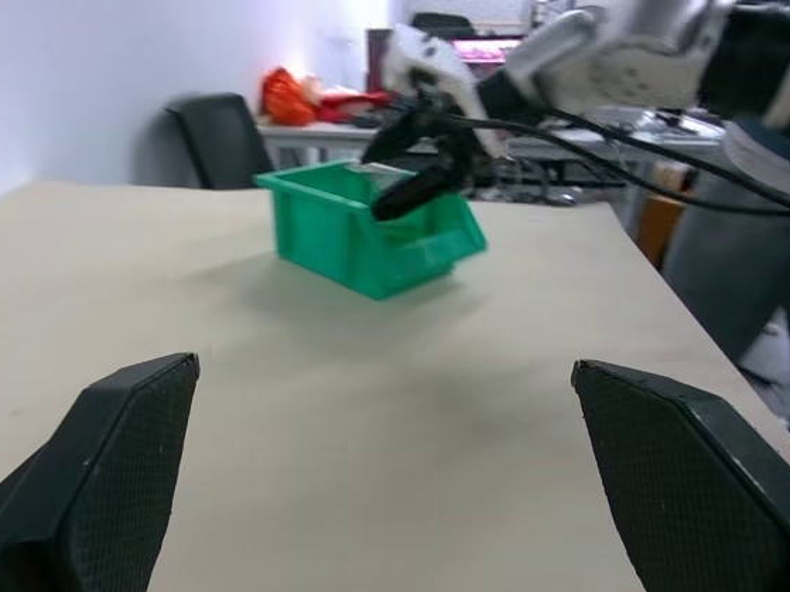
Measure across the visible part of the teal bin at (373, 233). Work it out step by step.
Physical size ≈ 17.3 cm
Opposite edges: (272, 202), (459, 260)
Apparent size = √((459 - 272)² + (260 - 202)²) = 196 px
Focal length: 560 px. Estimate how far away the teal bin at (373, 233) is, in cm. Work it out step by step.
Depth = focal length × physical size / apparent size = 560 × 17.3 / 196 = 49.4 cm
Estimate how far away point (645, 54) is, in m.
0.32
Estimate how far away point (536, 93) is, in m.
0.37
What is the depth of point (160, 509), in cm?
8.3
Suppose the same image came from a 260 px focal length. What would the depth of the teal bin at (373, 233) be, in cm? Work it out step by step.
Depth = focal length × physical size / apparent size = 260 × 17.3 / 196 = 22.9 cm
